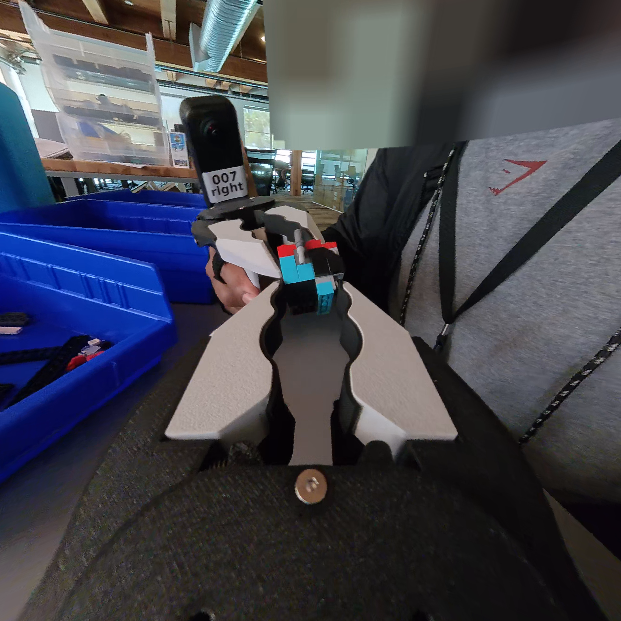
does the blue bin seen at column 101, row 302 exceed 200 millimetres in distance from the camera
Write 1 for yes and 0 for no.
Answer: 1
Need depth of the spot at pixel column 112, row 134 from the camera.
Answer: 1228 millimetres
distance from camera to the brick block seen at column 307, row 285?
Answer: 134 millimetres
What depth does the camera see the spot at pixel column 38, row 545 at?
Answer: 142 millimetres
